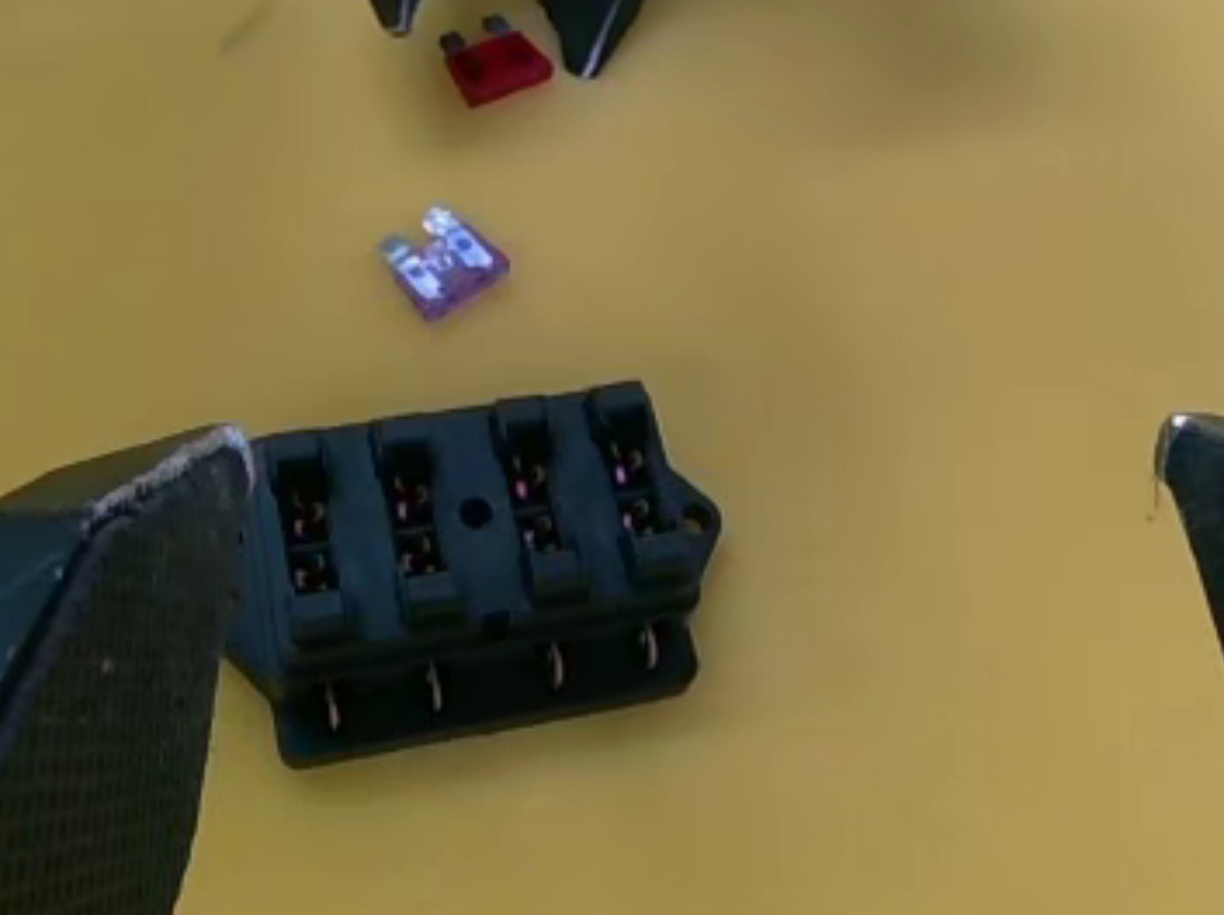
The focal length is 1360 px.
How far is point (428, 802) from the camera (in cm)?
20.1
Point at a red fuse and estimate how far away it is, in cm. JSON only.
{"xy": [494, 67], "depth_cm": 26.8}
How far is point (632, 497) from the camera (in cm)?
20.1
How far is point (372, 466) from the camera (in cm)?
19.8
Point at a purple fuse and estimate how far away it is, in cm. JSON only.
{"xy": [455, 261], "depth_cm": 24.4}
